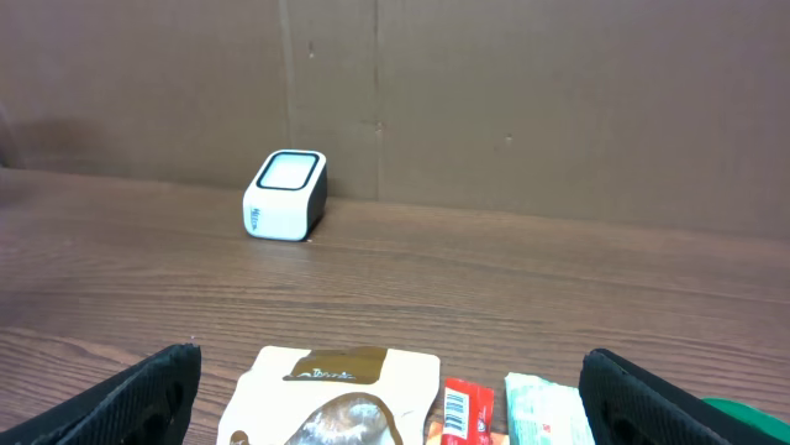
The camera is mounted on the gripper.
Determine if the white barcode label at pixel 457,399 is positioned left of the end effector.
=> No
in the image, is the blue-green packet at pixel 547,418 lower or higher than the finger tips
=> Lower
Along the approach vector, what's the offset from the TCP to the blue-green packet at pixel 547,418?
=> 114 millimeters
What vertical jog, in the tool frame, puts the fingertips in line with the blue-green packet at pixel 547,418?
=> 157 millimeters down
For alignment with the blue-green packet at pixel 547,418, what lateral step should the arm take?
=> 103 millimeters to the right
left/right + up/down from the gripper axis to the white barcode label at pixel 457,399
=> 42 millimeters to the right, 142 millimeters down
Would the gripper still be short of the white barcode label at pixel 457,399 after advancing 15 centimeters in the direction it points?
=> No
